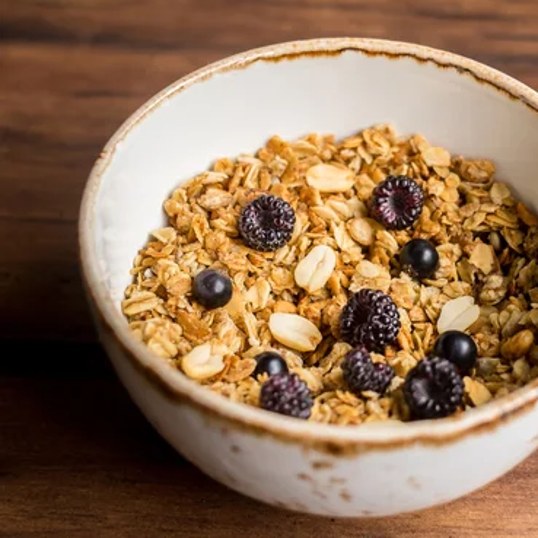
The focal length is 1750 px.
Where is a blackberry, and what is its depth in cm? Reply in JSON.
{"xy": [369, 320], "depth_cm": 46.2}
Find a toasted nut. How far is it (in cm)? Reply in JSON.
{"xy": [295, 331], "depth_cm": 47.2}
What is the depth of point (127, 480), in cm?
47.5
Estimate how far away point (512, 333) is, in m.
0.475
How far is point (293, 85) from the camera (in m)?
0.505
